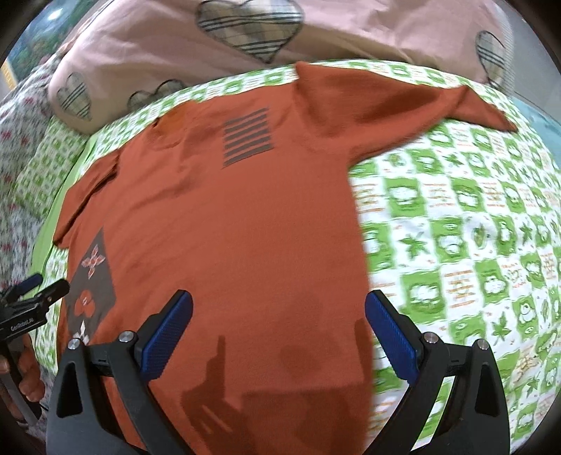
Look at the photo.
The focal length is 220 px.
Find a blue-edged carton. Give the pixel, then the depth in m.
I can't answer that: there isn't a blue-edged carton in the photo.
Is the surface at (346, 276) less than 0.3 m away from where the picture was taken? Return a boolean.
True
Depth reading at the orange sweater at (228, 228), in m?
The depth is 0.208 m.
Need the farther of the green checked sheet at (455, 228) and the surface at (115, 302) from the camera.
The surface at (115, 302) is deeper.
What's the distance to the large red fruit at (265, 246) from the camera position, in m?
This image doesn't seem to have a large red fruit in it.
